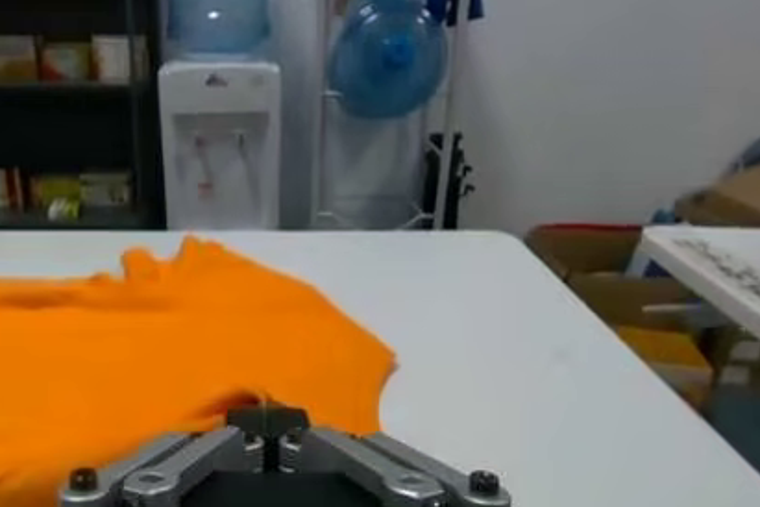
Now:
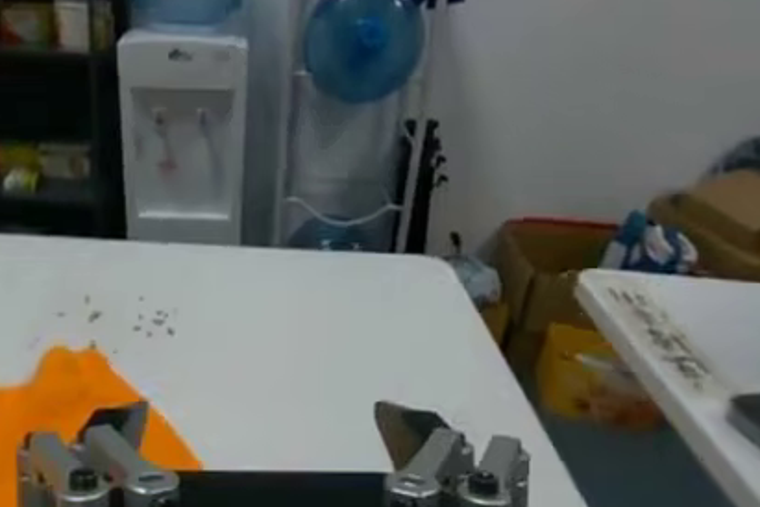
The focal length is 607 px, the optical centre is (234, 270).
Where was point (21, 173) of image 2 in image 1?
[63, 202]
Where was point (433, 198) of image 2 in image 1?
[461, 207]
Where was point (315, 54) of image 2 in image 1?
[344, 75]
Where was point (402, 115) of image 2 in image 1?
[426, 130]
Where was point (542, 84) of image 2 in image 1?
[559, 93]
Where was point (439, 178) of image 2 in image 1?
[465, 188]
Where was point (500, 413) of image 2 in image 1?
[591, 343]
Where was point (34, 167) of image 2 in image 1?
[75, 197]
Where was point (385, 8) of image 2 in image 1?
[408, 26]
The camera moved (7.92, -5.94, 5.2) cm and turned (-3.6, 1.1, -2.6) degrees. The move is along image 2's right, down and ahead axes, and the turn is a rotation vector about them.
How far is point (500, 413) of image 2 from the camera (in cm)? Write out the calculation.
Match in image 1: (591, 343)
Lens distortion: small
Without the rotation = (591, 343) rotated by (3.6, -1.1, 2.6) degrees = (571, 320)
Shift in y = 320 - 413 = -93 px
Pixels from centre = 320 - 270 = 50 px
Depth = (focal length * move down - pixels from centre * move ahead) / shift = (607 * (-5.94) - 50 * 5.2) / (-93) = (-3605.58 - 260) / (-93) = -3865.58 / (-93) = 41.6 cm
